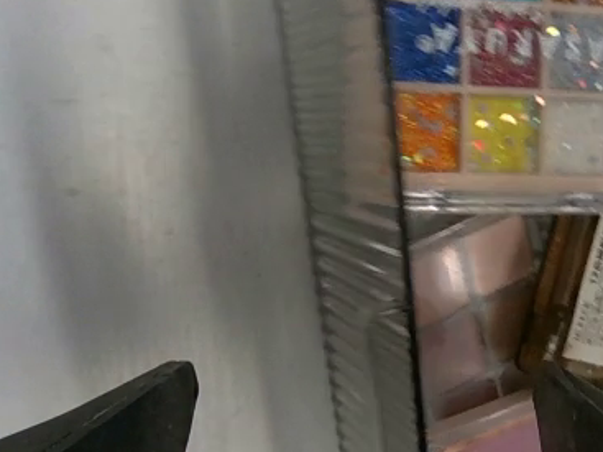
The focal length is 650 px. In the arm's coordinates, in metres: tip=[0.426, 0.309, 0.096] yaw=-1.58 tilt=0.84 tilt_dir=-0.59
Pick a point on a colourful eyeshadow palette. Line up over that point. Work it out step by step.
Colourful eyeshadow palette: at (518, 2)
Spot straight below the gripper: (362, 378)
Error right in the picture ≈ 0.033 m
Error up in the picture ≈ 0.083 m
Picture right, in the arm's axes = (cos(yaw), sin(yaw)) = (cos(-1.58), sin(-1.58)) = (-0.009, -1.000)
Picture up, in the arm's axes = (-sin(yaw), cos(yaw)) = (1.000, -0.009)
Move = error right * picture right + error up * picture up = 0.033 * (-0.009, -1.000) + 0.083 * (1.000, -0.009) = (0.083, -0.034) m
New position = tip + move = (0.426, 0.309) + (0.083, -0.034) = (0.509, 0.275) m
Distance to move = sqrt(0.083^2 + (-0.034)^2) = 0.090 m
Lined up before the move (within 0.02 m)? 0.090 >= 0.02, so no
